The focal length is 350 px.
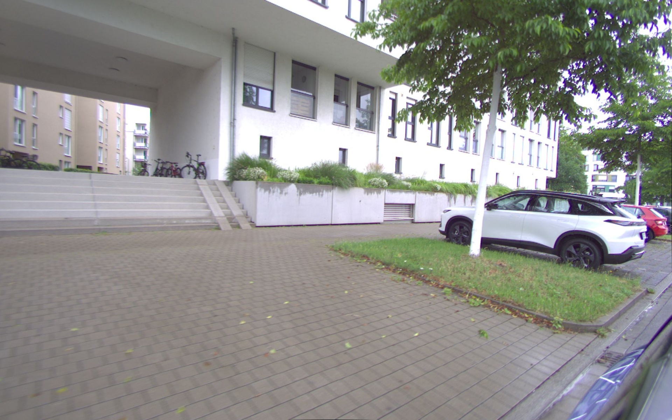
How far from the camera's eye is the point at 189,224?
9.16 metres

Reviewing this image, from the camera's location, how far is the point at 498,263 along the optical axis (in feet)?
21.6

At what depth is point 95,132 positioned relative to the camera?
160ft

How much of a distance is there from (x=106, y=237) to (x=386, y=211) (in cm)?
985

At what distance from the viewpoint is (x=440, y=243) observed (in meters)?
8.52

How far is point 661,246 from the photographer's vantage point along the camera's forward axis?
12.7m

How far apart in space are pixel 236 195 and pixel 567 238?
9206mm

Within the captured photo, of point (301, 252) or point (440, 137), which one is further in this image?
point (440, 137)

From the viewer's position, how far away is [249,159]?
1145 cm

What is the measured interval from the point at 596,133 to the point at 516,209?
13.2m

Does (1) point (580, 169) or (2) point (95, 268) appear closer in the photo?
(2) point (95, 268)

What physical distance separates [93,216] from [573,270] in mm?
10403

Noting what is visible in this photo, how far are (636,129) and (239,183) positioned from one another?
18.8 metres

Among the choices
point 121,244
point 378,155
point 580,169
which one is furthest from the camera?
point 580,169

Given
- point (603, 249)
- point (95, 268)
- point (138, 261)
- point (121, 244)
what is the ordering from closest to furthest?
point (95, 268) → point (138, 261) → point (121, 244) → point (603, 249)

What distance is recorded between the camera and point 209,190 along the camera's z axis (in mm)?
10885

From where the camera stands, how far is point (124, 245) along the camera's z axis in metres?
6.71

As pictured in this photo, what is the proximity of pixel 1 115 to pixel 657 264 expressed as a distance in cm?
4179

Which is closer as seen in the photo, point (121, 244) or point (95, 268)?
point (95, 268)

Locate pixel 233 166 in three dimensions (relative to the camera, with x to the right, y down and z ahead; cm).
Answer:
(-320, -126, 1141)

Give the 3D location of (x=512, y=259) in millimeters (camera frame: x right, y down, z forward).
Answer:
(3600, 1032, 6924)

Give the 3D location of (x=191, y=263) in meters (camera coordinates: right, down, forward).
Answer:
(-2.24, 0.88, 5.58)

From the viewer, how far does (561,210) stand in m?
7.83
